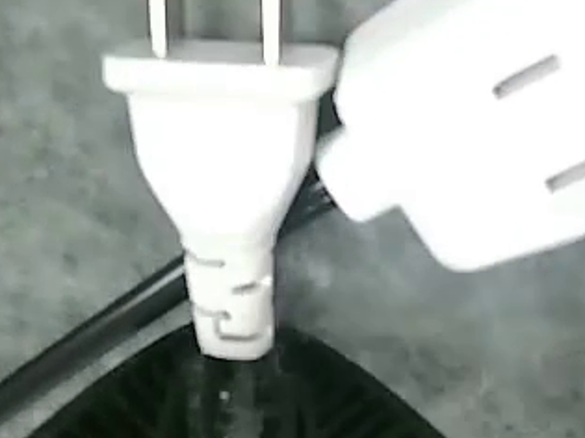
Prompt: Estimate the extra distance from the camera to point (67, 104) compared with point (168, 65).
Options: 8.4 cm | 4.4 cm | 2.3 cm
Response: 2.3 cm

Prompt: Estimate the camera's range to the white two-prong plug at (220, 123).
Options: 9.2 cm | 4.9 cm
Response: 9.2 cm

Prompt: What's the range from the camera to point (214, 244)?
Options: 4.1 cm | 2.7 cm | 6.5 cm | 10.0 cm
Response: 10.0 cm

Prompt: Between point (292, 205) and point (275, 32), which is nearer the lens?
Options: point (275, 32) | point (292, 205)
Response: point (275, 32)

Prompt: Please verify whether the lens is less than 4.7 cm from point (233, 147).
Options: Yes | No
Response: No

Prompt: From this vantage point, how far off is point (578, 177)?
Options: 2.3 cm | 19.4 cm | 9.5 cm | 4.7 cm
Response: 9.5 cm

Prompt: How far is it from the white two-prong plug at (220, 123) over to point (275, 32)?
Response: 1.2 cm.

